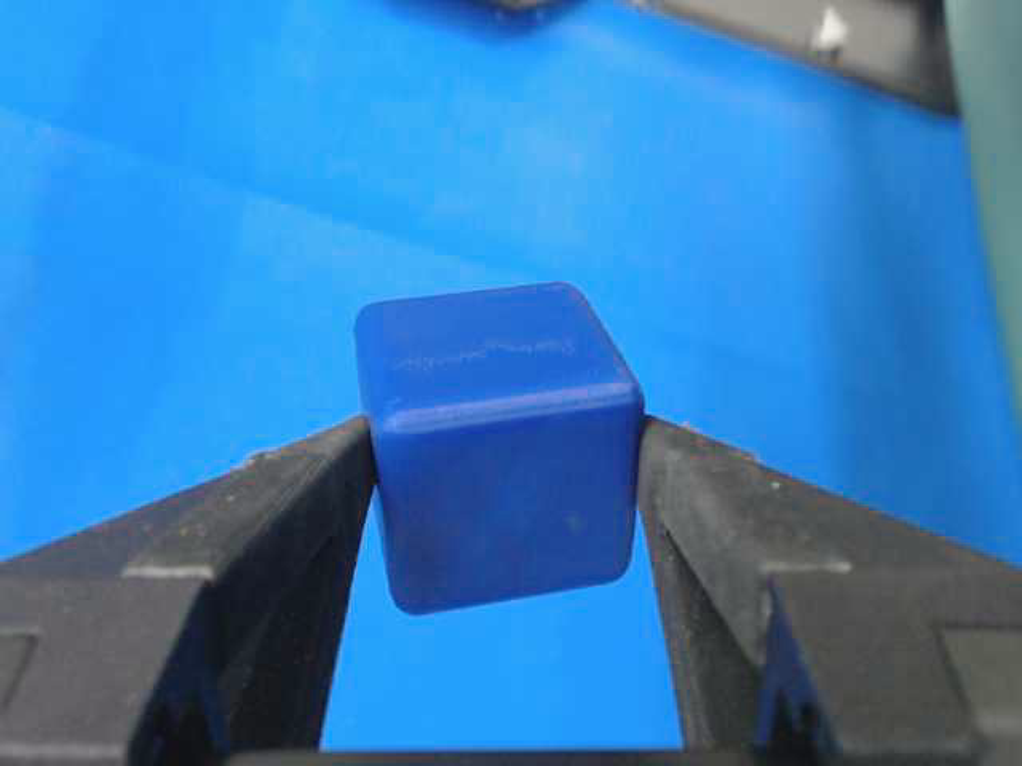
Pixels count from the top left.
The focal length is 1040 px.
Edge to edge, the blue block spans 36 mm.
